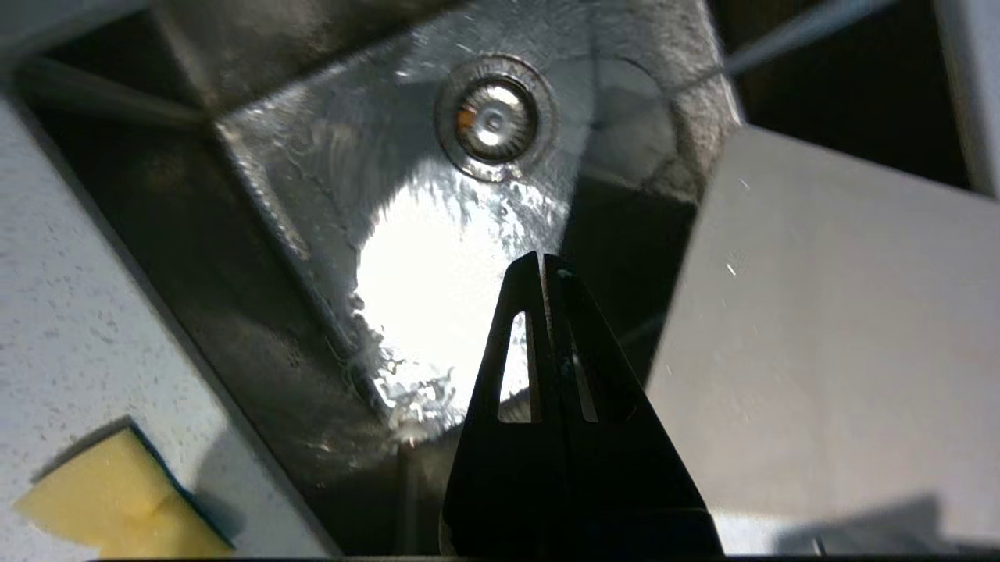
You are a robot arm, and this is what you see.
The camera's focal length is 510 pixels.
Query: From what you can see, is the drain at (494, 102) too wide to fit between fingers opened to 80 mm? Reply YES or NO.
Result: YES
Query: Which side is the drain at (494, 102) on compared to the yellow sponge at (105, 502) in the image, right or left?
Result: right
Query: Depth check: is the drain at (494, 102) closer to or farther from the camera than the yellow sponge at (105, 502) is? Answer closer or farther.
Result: farther
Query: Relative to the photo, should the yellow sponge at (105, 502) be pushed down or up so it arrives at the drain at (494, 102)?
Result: up
